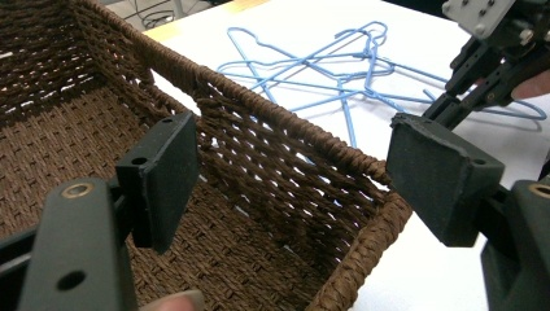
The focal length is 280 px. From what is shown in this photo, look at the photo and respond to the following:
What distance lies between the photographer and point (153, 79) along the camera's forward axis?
256mm

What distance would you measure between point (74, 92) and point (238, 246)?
28.4 cm

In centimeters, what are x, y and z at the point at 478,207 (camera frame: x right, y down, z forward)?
(5.5, 1.4, 7.5)

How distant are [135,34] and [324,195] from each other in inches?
7.61

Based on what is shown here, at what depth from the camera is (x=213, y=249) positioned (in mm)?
212

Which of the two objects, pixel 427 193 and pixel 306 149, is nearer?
pixel 427 193

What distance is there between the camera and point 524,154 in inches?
11.34

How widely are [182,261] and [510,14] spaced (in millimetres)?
319

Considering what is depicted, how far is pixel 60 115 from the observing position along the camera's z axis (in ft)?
1.010

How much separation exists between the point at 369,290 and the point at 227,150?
140mm

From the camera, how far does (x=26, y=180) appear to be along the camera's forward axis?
0.821 ft

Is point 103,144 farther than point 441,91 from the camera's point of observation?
No

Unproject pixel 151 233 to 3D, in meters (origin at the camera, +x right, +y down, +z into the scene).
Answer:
(-0.034, 0.022, 0.079)

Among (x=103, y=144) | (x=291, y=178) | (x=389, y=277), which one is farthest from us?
(x=103, y=144)

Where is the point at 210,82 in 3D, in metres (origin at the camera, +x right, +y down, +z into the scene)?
(-0.040, -0.046, 0.179)

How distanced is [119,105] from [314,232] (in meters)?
0.273

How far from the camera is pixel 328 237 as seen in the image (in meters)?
0.170

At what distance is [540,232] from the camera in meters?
0.055

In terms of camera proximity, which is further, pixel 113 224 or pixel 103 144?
pixel 103 144

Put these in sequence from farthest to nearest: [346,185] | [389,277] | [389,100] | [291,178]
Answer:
1. [389,100]
2. [389,277]
3. [291,178]
4. [346,185]

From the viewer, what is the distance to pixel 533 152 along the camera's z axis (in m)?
0.290

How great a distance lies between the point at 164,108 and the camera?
0.805ft

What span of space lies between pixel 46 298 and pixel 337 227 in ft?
0.443
